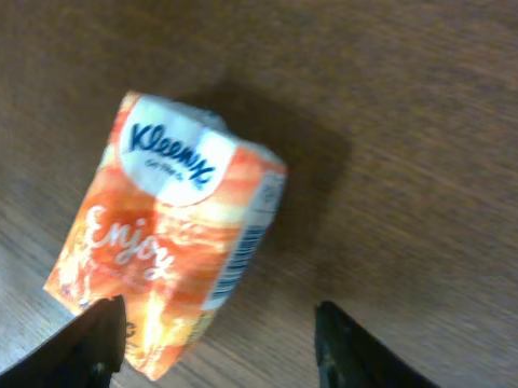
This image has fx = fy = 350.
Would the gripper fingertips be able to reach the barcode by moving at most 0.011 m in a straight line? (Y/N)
N
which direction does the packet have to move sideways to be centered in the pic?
right
